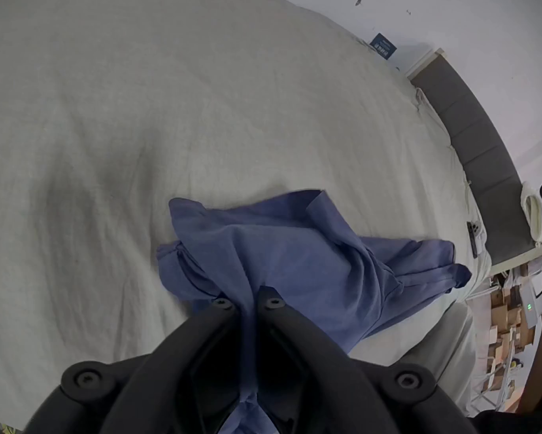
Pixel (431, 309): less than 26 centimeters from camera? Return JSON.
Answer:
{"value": false}
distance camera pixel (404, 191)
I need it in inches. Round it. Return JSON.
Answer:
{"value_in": 17}
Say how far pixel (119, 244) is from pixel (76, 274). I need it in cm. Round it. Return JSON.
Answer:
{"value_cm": 4}
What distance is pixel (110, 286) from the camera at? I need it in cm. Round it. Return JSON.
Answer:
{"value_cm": 14}
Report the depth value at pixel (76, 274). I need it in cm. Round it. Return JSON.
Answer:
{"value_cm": 12}
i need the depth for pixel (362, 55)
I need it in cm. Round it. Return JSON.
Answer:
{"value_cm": 69}
